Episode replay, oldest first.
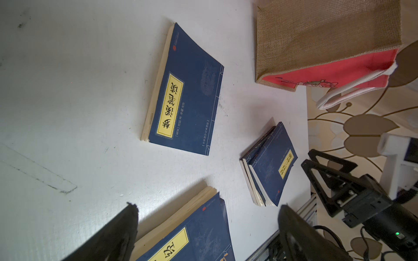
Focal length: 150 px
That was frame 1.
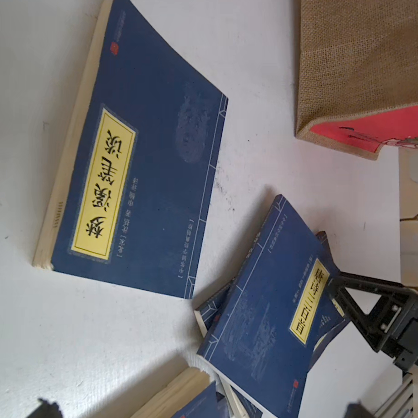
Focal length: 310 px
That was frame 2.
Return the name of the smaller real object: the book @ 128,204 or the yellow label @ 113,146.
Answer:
the yellow label
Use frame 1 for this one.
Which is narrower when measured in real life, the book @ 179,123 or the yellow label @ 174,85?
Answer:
the yellow label
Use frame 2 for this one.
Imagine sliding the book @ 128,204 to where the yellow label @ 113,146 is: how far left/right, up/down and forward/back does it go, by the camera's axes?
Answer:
left by 1 centimetre, then up by 4 centimetres, then back by 1 centimetre
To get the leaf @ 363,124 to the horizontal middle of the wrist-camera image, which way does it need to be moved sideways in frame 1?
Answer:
left
